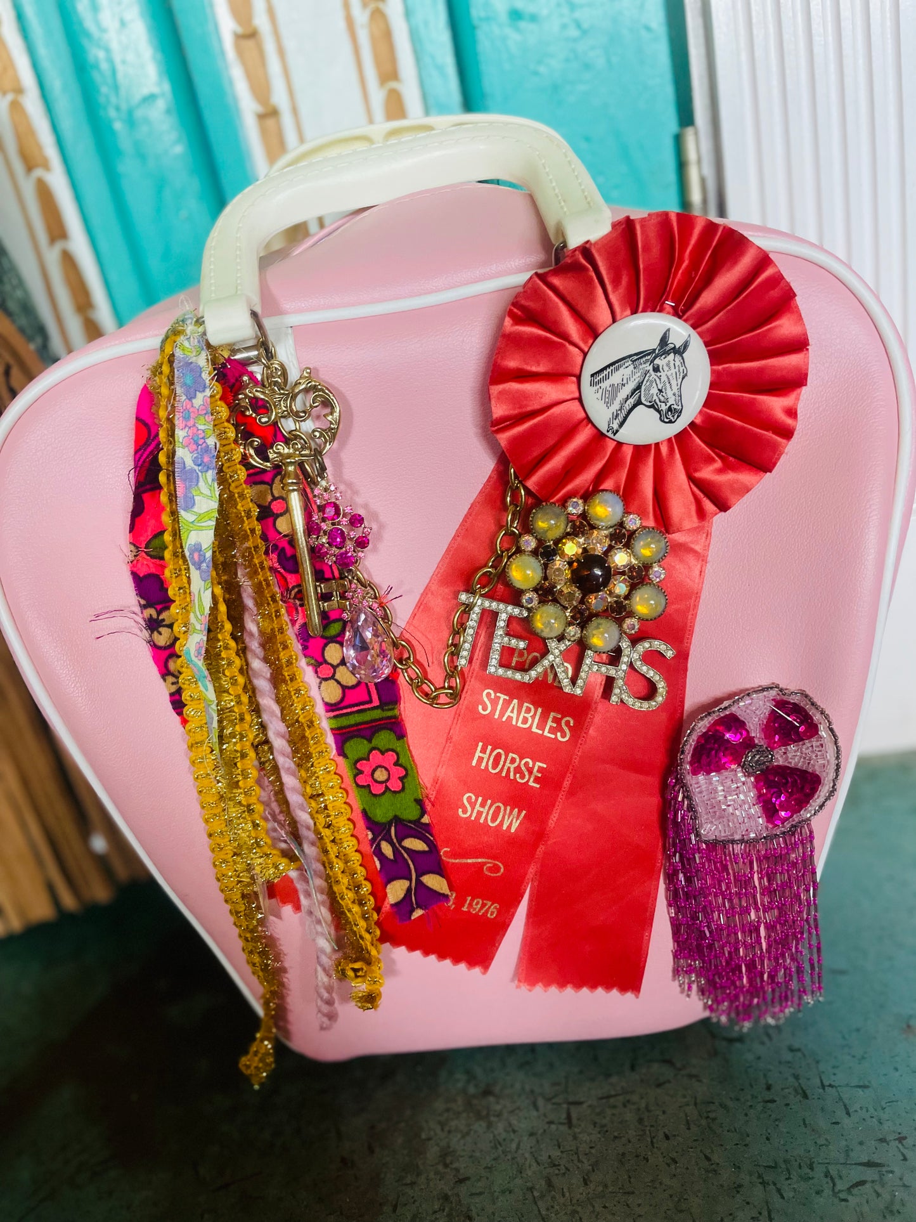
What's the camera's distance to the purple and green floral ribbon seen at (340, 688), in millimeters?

Approx. 325 mm.

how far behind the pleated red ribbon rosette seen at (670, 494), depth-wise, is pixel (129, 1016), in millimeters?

Approx. 101 mm.

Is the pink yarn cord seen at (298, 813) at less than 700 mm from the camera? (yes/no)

Yes.

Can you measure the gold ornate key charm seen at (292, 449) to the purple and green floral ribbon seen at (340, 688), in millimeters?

Approx. 80 mm.

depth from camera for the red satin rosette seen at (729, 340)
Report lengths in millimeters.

Approx. 302 mm.

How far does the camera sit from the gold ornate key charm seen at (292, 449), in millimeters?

Approx. 307 mm.

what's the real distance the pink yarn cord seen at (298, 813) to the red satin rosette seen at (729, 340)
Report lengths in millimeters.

Approx. 209 mm.

